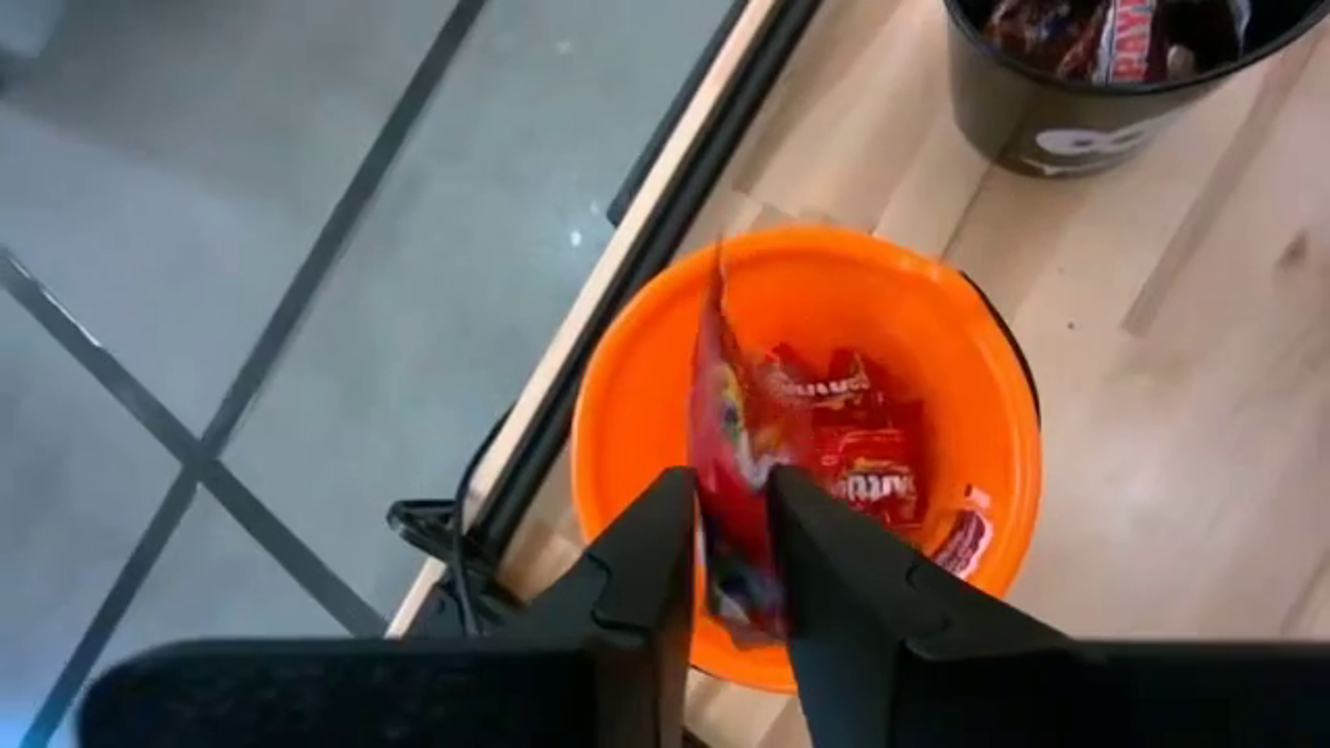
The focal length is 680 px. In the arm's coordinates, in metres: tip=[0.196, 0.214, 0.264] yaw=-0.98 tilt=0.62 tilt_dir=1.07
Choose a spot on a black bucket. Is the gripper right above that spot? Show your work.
Black bucket: at (1060, 127)
Going straight down, the gripper lands at: (733, 498)
Gap right in the picture ≈ 0.103 m
Gap up in the picture ≈ 0.161 m
Picture right, in the arm's axes = (cos(yaw), sin(yaw)) = (cos(-0.98), sin(-0.98)) = (0.557, -0.830)
Picture up, in the arm's axes = (-sin(yaw), cos(yaw)) = (0.830, 0.557)
Move = gap right × picture right + gap up × picture up = 0.103 × (0.557, -0.830) + 0.161 × (0.830, 0.557) = (0.191, 0.004) m
New position = tip + move = (0.196, 0.214) + (0.191, 0.004) = (0.387, 0.218) m
Length of the move = √(0.191² + 0.004²) = 0.191 m
Lined up (within 0.02 m)? 0.191 ≥ 0.02, so no
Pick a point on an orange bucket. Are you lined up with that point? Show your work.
Orange bucket: at (828, 289)
Going straight down, the gripper lands at: (733, 498)
Gap right in the picture ≈ 0.003 m
Gap up in the picture ≈ 0.088 m
Picture right, in the arm's axes = (cos(yaw), sin(yaw)) = (cos(-0.98), sin(-0.98)) = (0.557, -0.830)
Picture up, in the arm's axes = (-sin(yaw), cos(yaw)) = (0.830, 0.557)
Move = gap right × picture right + gap up × picture up = 0.003 × (0.557, -0.830) + 0.088 × (0.830, 0.557) = (0.075, 0.047) m
New position = tip + move = (0.196, 0.214) + (0.075, 0.047) = (0.271, 0.261) m
Length of the move = √(0.075² + 0.047²) = 0.089 m
Lined up (within 0.02 m)? 0.089 ≥ 0.02, so no
